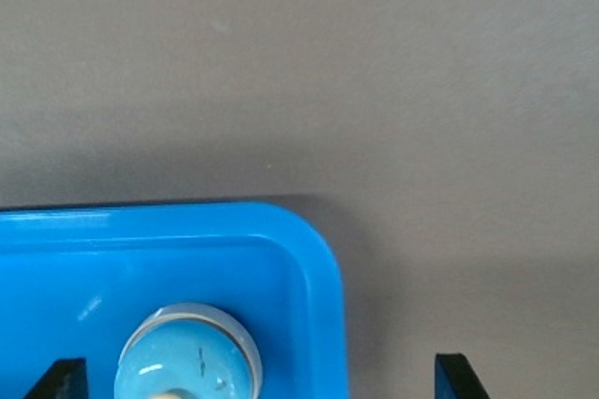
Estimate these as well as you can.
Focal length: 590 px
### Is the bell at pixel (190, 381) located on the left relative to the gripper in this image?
yes

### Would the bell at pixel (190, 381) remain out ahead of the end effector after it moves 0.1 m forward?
no

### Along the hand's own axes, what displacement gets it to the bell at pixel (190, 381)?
0.032 m to the left, then 0.040 m down, then 0.067 m forward

